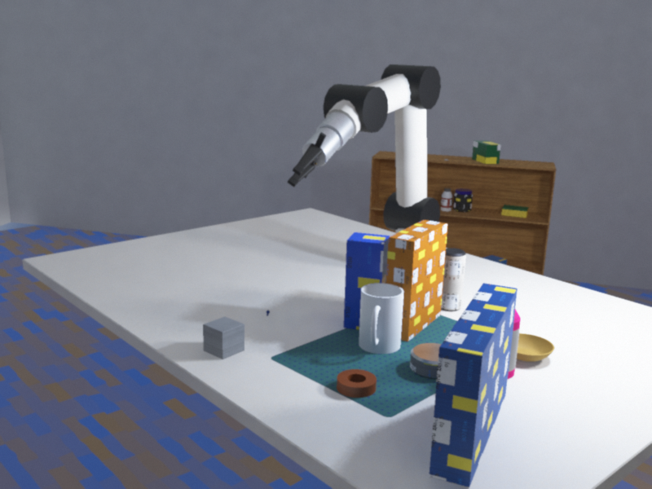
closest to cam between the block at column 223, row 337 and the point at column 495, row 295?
the point at column 495, row 295

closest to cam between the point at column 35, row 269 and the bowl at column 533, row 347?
the bowl at column 533, row 347

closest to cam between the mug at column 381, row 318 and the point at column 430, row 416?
the point at column 430, row 416

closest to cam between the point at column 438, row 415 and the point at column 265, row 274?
the point at column 438, row 415

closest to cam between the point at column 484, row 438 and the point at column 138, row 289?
the point at column 484, row 438

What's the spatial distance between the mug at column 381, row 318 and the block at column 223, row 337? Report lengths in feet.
1 foot

